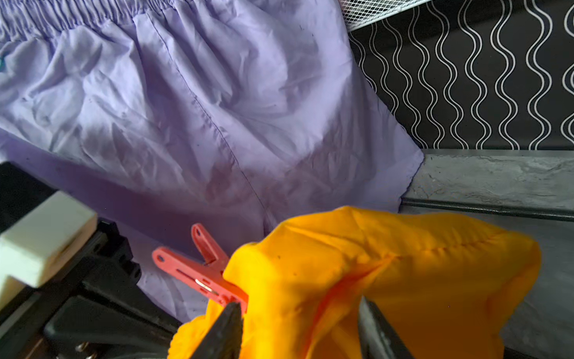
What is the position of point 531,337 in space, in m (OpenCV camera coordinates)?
(0.270, 0.162, 0.279)

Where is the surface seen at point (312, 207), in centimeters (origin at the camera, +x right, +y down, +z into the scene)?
(4.2, 4.1, 41.5)

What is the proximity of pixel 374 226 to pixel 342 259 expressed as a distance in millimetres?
30

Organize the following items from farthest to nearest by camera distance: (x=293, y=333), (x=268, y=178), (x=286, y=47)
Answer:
1. (x=268, y=178)
2. (x=286, y=47)
3. (x=293, y=333)

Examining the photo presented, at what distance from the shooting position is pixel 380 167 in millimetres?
501

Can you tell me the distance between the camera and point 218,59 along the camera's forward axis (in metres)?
0.299

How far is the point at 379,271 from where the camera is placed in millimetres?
135

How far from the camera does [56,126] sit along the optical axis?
0.831 feet

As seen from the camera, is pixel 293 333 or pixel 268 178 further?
pixel 268 178

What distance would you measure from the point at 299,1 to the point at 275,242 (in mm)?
313

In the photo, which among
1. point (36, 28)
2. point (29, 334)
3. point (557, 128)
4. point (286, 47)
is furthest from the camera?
point (557, 128)

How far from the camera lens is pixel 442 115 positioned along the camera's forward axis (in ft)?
1.663

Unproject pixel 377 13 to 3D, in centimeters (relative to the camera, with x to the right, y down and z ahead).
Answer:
(12.2, -20.7, 33.5)

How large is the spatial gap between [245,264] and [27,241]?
9.9 centimetres

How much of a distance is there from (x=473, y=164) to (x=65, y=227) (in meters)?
0.568

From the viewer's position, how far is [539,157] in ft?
1.338

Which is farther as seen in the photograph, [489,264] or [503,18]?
[503,18]

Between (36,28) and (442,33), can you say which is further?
(442,33)

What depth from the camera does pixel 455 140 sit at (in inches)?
20.49

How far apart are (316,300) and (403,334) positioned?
0.068m

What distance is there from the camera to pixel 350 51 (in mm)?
343

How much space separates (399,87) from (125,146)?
0.500 meters

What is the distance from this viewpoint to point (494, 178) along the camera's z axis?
0.428 meters
